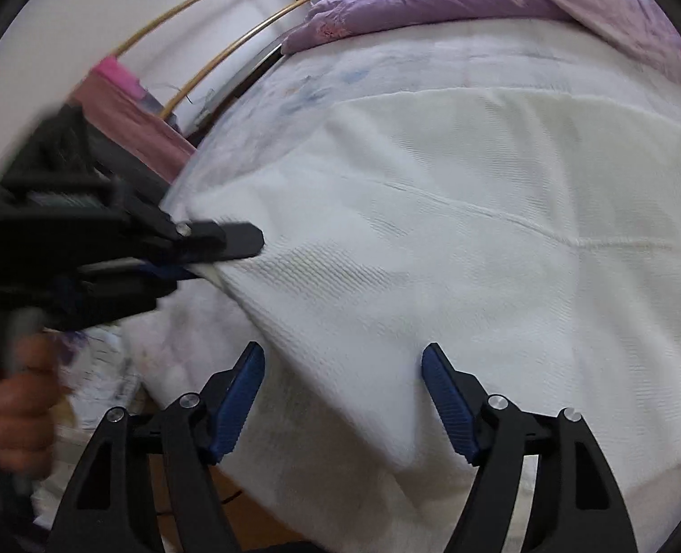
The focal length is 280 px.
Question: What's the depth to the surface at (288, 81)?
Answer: around 47.3 centimeters

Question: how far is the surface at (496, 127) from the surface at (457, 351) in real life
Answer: around 18.4 centimeters

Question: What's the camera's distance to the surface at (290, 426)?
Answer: around 16.3 centimeters

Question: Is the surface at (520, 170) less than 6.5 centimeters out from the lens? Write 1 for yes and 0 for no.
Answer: 0

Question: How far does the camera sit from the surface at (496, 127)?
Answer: around 17.4 centimeters

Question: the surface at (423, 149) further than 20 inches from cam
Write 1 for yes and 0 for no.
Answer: 0

